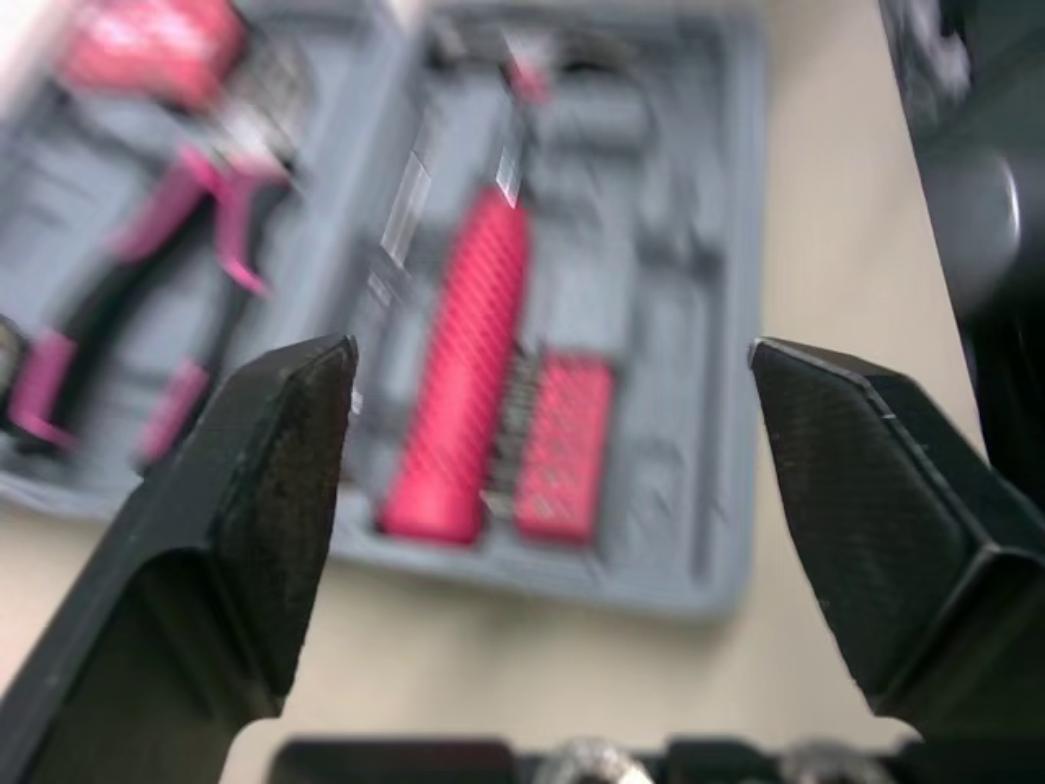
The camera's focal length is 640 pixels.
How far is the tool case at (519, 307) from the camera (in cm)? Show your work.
Actual span ≈ 13.5 cm
Endpoints: (264, 303), (757, 312)
Span in pixels = sqrt((757 - 264)^2 + (312 - 303)^2) = 493 px
Distance from the camera = focal length * actual span / span in pixels = 640 * 13.5 / 493 = 17.5 cm
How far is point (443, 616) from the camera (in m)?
0.162
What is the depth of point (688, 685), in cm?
14.7
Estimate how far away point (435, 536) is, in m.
0.150
